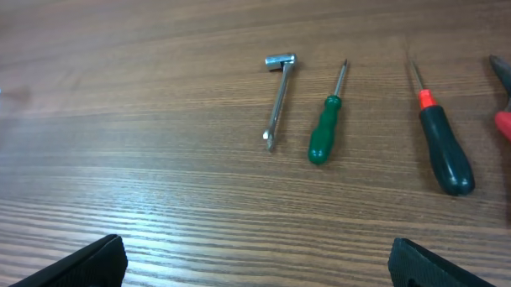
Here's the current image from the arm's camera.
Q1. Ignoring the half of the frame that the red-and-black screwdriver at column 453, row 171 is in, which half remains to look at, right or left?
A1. left

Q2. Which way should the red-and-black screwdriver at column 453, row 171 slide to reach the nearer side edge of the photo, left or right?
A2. right

